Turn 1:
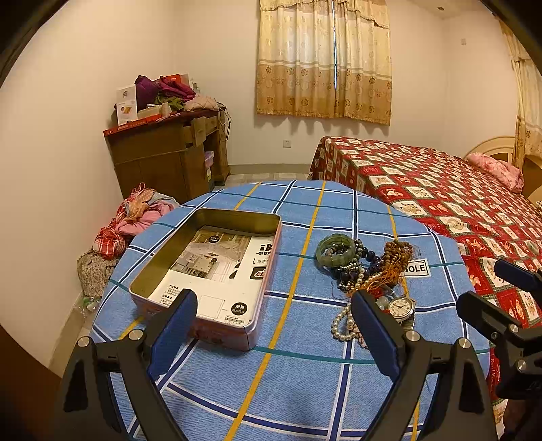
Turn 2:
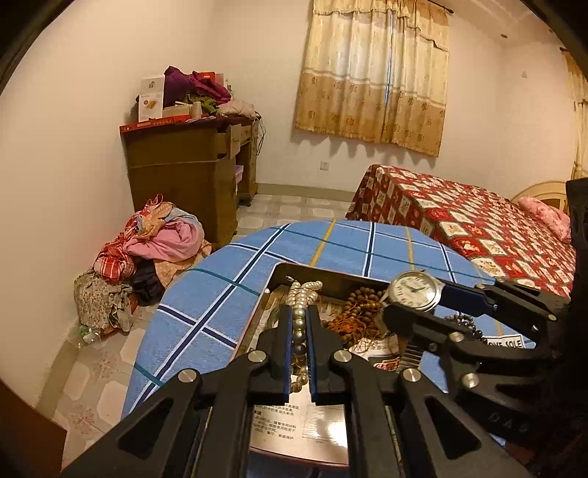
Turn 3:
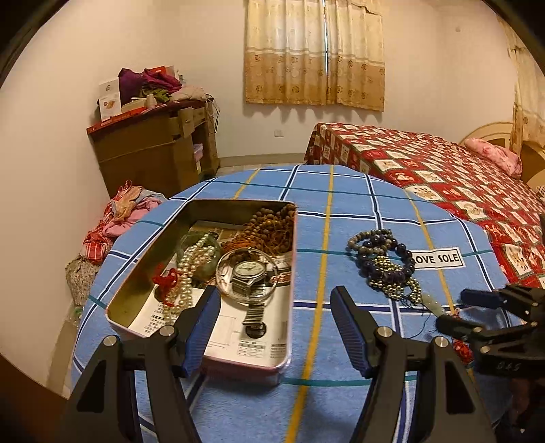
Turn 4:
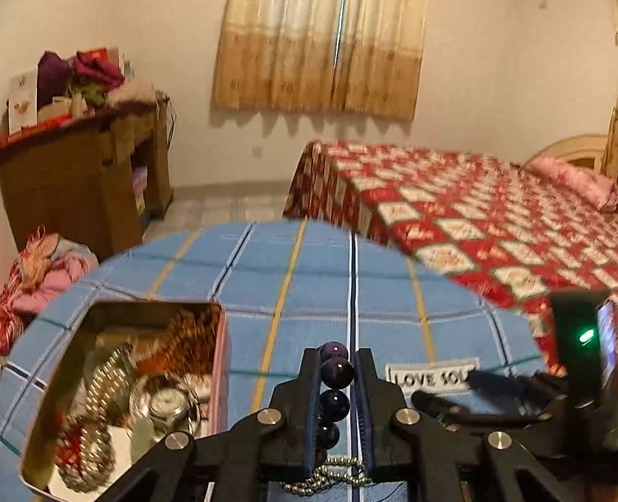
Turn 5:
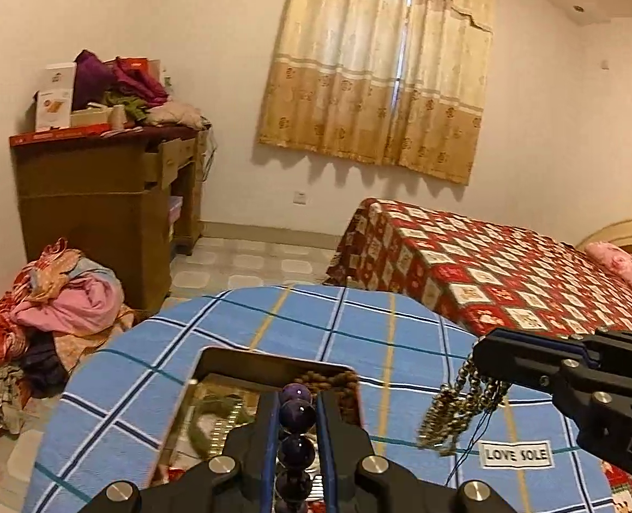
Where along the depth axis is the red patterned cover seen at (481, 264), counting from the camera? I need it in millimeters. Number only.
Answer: 855
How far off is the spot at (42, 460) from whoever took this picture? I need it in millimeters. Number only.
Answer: 161
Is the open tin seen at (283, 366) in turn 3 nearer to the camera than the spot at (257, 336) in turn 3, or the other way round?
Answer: open tin seen at (283, 366) in turn 3
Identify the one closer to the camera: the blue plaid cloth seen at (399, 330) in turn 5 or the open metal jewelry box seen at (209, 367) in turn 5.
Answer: open metal jewelry box
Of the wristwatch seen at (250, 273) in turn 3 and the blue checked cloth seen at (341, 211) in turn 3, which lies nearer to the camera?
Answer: wristwatch
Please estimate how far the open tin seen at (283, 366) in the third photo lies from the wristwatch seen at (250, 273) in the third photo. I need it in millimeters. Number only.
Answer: 108
